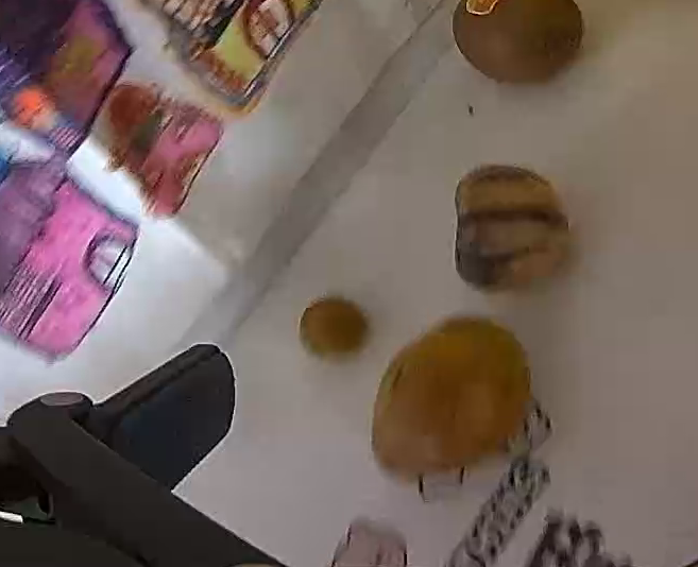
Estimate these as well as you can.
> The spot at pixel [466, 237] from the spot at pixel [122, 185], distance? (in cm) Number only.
14.1
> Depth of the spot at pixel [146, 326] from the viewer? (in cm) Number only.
35.3
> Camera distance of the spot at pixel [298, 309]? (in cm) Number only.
38.3
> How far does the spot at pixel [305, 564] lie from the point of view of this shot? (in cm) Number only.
32.3
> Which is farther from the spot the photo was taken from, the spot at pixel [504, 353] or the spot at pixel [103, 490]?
spot at pixel [504, 353]
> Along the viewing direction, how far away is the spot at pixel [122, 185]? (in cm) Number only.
31.7
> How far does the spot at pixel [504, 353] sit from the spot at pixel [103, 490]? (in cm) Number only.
21.4
